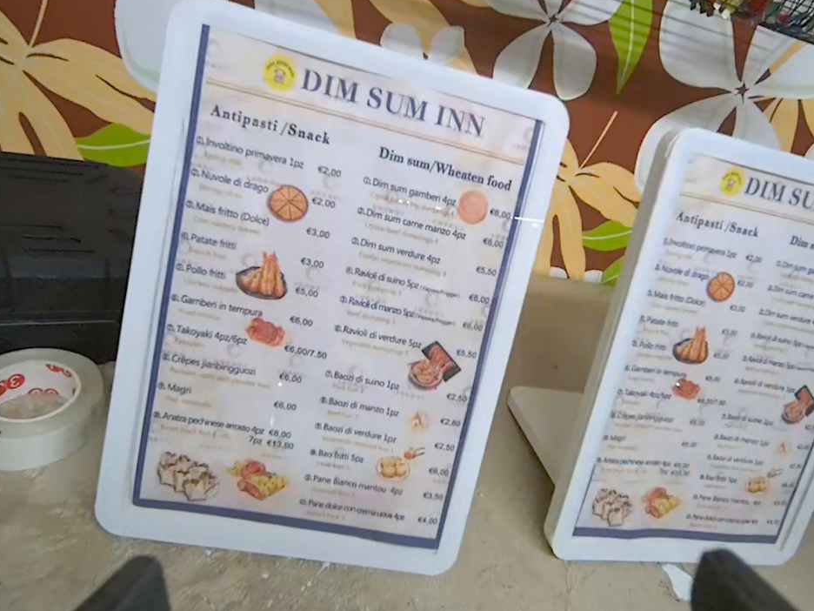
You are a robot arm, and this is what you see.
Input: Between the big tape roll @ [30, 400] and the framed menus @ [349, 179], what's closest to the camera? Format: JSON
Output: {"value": "framed menus"}
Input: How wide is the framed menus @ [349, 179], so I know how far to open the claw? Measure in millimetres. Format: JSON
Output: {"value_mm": 168}
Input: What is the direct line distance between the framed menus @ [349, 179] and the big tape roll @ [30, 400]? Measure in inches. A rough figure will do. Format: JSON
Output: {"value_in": 8}
